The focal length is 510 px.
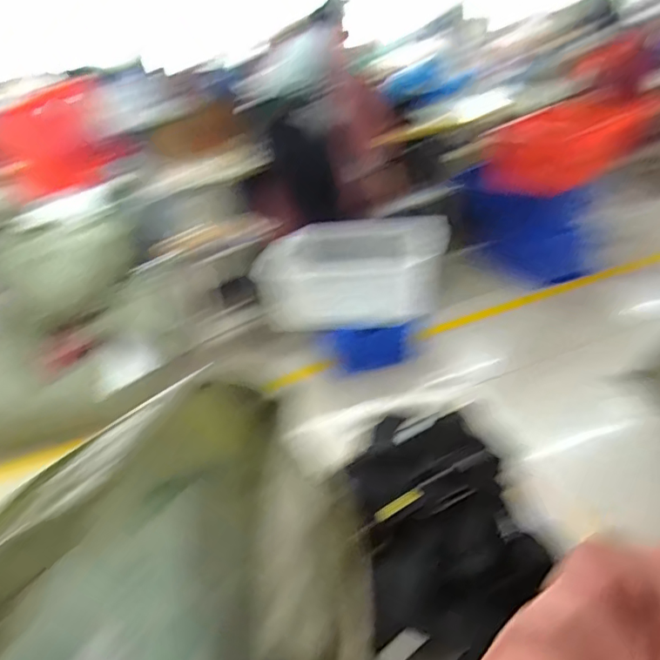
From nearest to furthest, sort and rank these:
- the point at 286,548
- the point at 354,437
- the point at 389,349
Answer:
the point at 286,548, the point at 354,437, the point at 389,349

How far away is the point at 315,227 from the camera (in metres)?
1.87

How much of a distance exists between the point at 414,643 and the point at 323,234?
1.38 m

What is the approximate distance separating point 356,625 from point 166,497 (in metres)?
0.39

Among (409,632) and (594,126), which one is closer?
(409,632)

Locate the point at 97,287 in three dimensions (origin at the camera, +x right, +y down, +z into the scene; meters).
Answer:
(-0.929, -0.169, 2.034)

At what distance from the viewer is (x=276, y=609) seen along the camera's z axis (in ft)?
2.00

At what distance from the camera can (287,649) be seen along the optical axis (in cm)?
59.0

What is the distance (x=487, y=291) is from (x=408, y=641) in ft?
5.46

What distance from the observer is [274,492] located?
0.90 m

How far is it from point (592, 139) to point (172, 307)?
1977 millimetres

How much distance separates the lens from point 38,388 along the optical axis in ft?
5.73

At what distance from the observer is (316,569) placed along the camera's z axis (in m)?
0.63

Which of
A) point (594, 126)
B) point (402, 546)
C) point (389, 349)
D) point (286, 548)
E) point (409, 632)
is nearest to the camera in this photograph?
point (286, 548)

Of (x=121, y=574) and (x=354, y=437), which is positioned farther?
(x=354, y=437)

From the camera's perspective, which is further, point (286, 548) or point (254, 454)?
point (254, 454)

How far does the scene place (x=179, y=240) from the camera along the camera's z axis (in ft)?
6.22

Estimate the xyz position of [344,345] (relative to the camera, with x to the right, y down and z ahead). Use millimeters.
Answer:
(53, 56, 1880)

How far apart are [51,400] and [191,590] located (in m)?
1.20

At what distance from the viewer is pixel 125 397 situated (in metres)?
1.90

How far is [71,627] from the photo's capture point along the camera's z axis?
0.73m

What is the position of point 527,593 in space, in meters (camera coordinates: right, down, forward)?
(0.304, 0.406, 0.782)

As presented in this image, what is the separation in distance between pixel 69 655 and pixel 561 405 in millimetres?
1449
